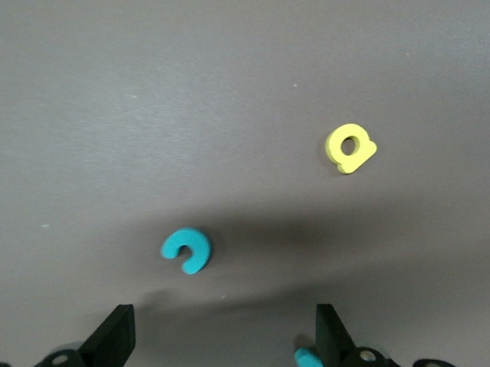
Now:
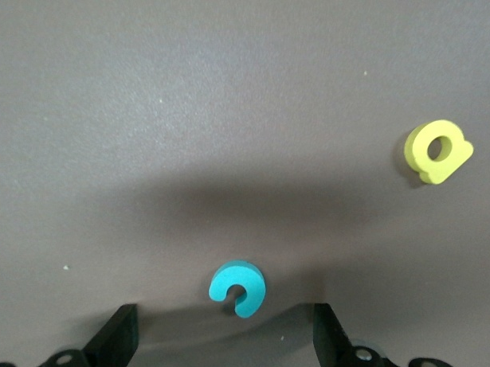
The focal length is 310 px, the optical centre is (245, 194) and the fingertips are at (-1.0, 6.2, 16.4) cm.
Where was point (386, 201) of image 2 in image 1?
[312, 186]
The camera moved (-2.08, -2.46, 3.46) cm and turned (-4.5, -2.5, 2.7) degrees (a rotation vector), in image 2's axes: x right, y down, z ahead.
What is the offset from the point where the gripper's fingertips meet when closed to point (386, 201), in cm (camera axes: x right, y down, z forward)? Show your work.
In image 1: (312, 186)
Lens distortion: small
Corrected for the turn = (312, 186) rotated by (4.5, 2.5, -2.7) degrees = (326, 158)
Shift in x = 326 - 386 = -60 px
Pixels from centre = 326 - 245 = 81 px
Depth = (focal length · move right - pixels from centre · move ahead) / shift = (310 · (-2.08) - 81 · 3.46) / (-60) = (-644.8 - 280.26) / (-60) = -925.06 / (-60) = 15.4 cm
Right of the camera = (x - centre x) · depth / focal length = (386 - 245) · 15.4 / 310 = 7.0 cm
Down from the camera = (y - centre y) · depth / focal length = (201 - 194) · 15.4 / 310 = 0.3 cm
From the fingertips = (right, down, depth) - fingertips = (7.0, 0.3, 15.4) - (-1.0, 6.2, 16.4) = (8.0, -5.9, -1.0) cm
Between the fingers? no
